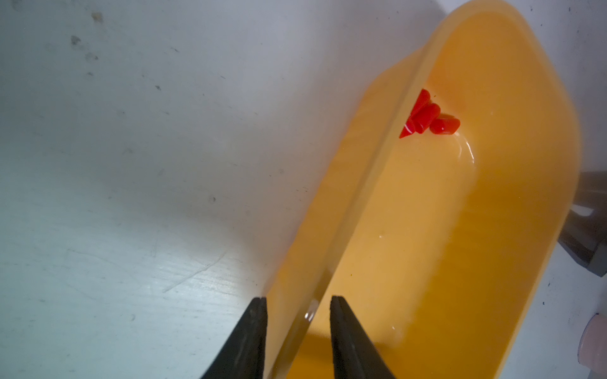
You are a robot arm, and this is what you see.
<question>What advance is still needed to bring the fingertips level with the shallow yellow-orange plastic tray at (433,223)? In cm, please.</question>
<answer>around 9.4cm</answer>
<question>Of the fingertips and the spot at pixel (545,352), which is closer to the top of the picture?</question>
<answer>the fingertips</answer>
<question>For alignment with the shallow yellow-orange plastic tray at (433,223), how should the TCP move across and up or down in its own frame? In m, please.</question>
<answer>0.119m to the right; 0.025m down</answer>
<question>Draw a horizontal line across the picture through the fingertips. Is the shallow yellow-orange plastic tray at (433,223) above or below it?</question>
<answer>above</answer>
